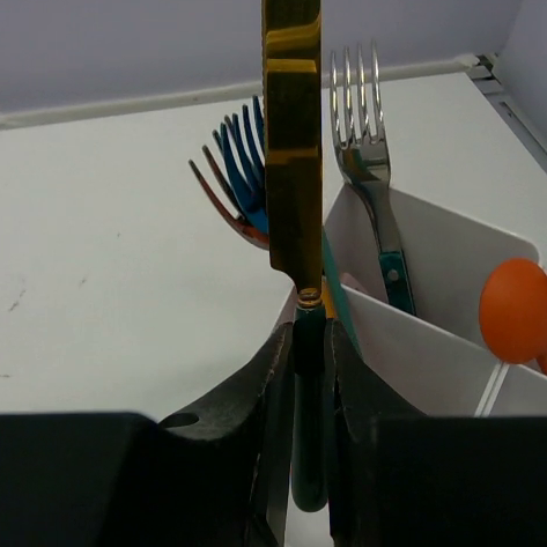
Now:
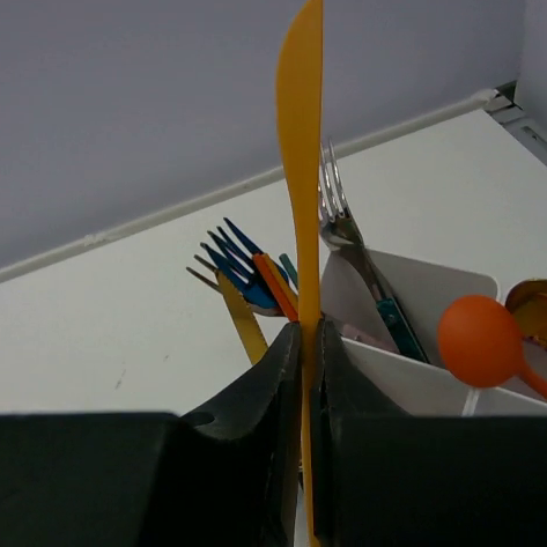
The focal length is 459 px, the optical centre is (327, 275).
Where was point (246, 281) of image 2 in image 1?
[250, 201]
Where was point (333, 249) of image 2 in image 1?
[346, 180]
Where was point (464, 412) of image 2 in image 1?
[487, 391]
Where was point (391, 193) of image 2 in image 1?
hidden
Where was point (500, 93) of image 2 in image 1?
[480, 62]
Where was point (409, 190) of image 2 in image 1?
hidden
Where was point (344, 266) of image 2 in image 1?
[352, 204]
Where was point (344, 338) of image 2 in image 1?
[345, 288]
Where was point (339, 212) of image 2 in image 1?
[368, 135]
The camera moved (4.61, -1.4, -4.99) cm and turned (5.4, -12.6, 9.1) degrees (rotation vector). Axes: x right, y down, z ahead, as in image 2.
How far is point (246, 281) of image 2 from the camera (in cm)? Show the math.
Match in image 1: (250, 201)
Lens distortion: small
Corrected for the turn = (250, 201) rotated by (-5.4, 12.6, -9.1) degrees = (345, 250)
Shift in x = 345 - 246 = 99 px
Pixels from centre = 345 - 327 = 18 px
Depth = (focal length · move right - pixels from centre · move ahead) / shift = (459 · 4.61 - 18 · (-4.99)) / 99 = (2115.99 - (-89.82)) / 99 = 2205.81 / 99 = 22.3 cm
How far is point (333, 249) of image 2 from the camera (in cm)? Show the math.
Match in image 1: (346, 180)
Lens distortion: small
Corrected for the turn = (346, 180) rotated by (-5.4, 12.6, -9.1) degrees = (436, 212)
Shift in x = 436 - 333 = 103 px
Pixels from centre = 436 - 327 = 109 px
Depth = (focal length · move right - pixels from centre · move ahead) / shift = (459 · 4.61 - 109 · (-4.99)) / 103 = (2115.99 - (-543.91)) / 103 = 2659.9 / 103 = 25.8 cm
